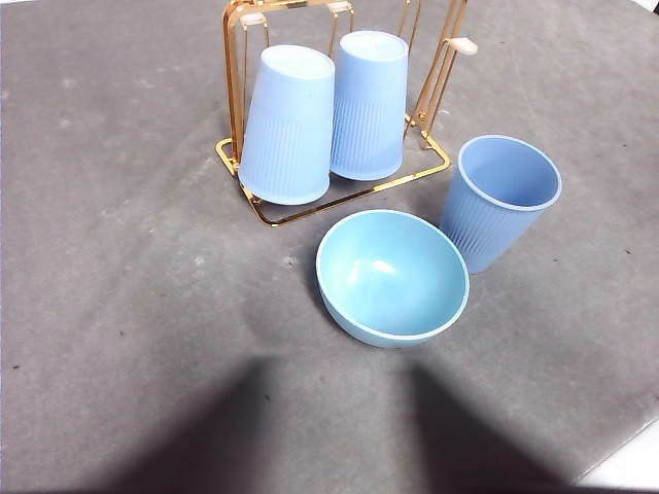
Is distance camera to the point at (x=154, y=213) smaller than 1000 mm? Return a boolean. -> true
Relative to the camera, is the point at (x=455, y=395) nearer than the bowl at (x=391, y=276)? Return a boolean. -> true
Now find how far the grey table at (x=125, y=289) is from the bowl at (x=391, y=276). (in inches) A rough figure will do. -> They're about 9 in apart.
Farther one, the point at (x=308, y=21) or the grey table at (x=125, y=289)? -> The point at (x=308, y=21) lies farther out.
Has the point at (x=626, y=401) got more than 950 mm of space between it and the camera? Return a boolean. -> false
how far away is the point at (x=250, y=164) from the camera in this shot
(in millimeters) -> 395 mm, roughly.
